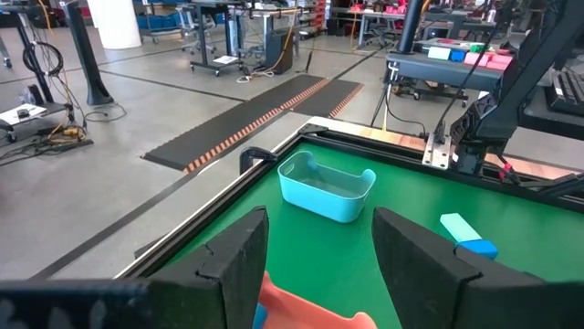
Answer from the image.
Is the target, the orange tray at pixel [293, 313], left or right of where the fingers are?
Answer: left
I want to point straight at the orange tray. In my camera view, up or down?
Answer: down
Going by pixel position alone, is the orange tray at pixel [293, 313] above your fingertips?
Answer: no
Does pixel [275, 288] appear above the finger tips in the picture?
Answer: no
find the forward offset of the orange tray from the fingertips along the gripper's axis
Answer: approx. 15.4 centimetres
